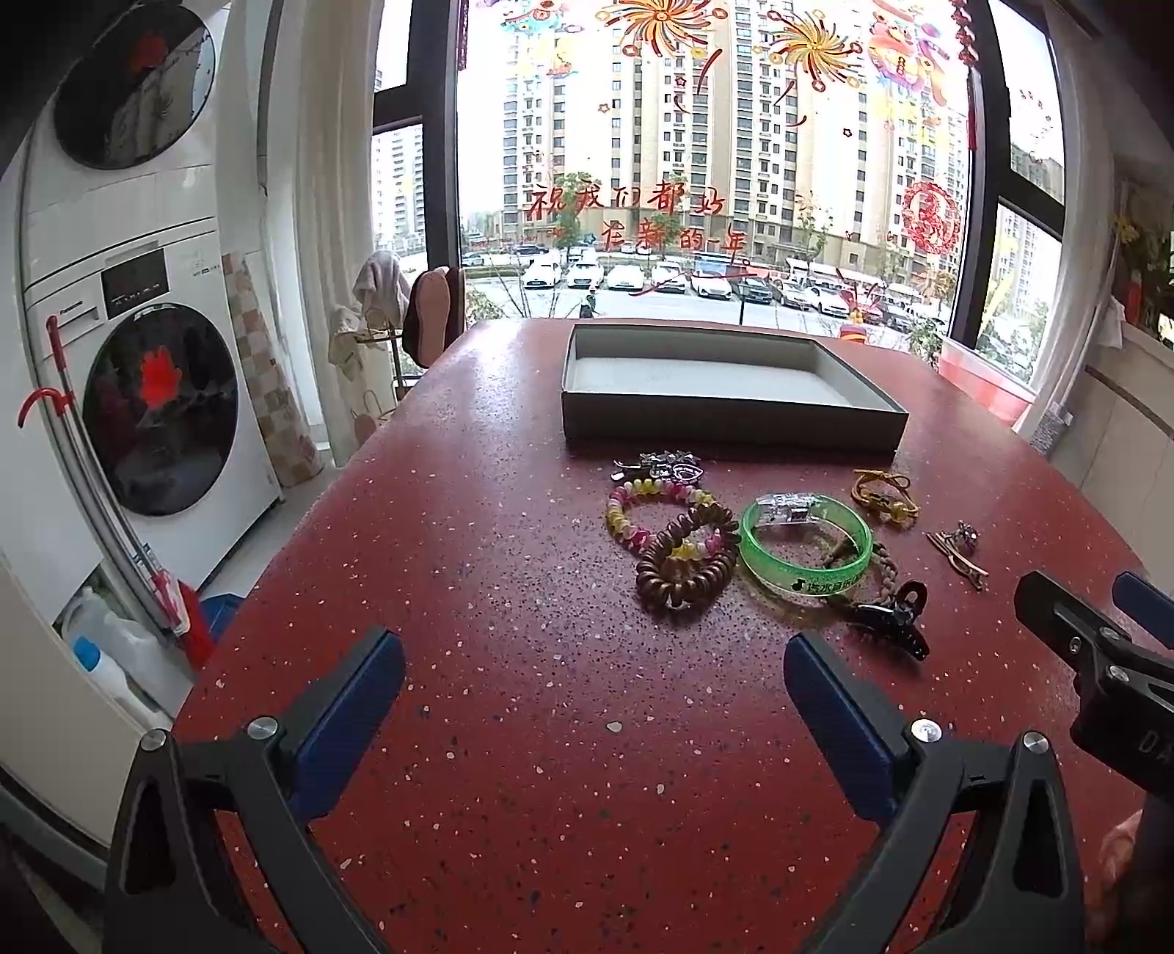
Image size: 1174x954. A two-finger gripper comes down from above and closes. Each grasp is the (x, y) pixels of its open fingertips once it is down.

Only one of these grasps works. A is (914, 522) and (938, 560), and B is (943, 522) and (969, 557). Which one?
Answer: B

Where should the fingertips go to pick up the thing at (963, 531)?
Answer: [[925, 544], [991, 536]]

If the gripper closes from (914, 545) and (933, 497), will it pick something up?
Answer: No

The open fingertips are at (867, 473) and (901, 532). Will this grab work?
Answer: Yes

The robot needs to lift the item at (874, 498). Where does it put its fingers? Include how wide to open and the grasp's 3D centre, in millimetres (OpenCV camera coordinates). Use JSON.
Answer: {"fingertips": [[841, 479], [930, 523]], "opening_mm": 73, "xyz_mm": [201, -1, 264]}

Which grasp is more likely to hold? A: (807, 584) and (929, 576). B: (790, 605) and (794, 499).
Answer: B

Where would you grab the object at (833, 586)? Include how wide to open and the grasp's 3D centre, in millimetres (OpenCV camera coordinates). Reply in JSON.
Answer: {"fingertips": [[811, 542], [936, 619]], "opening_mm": 84, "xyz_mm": [146, 41, 201]}

